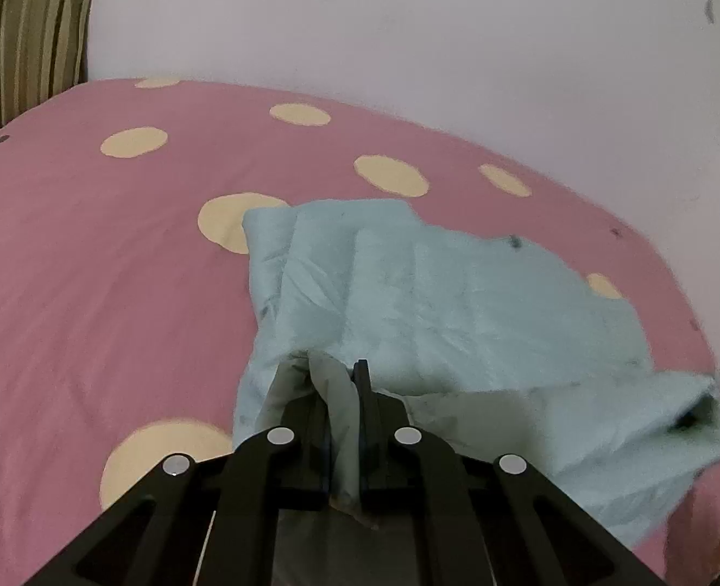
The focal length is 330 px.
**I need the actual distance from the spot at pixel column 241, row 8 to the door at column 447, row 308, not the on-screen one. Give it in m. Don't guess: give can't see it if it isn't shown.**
can't see it

**Point to the bed, then give the depth in m. Don't guess: give can't see it if it isn't shown.**
column 74, row 318, 0.197 m

**I want to know how far the pale wall at column 400, row 19 is from the camera. Give it in m. Don't guess: give can't see it if it isn't shown.**
0.522

